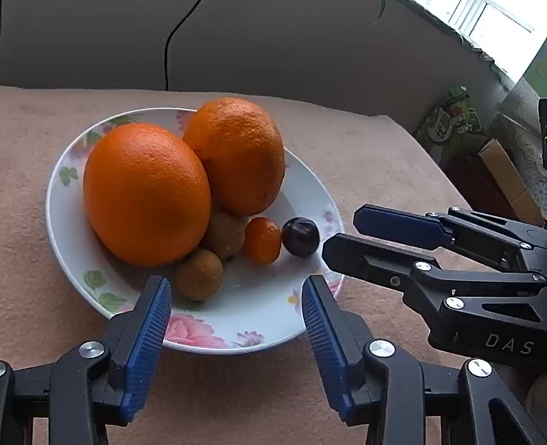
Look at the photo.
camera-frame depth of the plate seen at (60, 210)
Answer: roughly 15 cm
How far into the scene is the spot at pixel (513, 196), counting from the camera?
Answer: roughly 69 cm
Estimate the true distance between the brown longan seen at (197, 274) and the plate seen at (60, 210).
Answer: roughly 8 cm
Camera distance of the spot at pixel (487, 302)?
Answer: roughly 11 cm
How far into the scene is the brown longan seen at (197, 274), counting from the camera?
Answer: roughly 17 cm
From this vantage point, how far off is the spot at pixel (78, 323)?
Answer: roughly 14 cm
